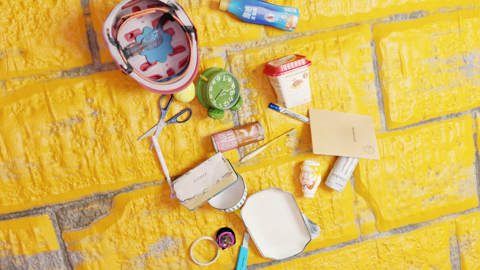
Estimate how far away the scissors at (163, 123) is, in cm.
94.9
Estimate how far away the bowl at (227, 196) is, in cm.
96.8
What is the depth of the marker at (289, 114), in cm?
101.1
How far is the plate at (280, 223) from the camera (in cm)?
100.1
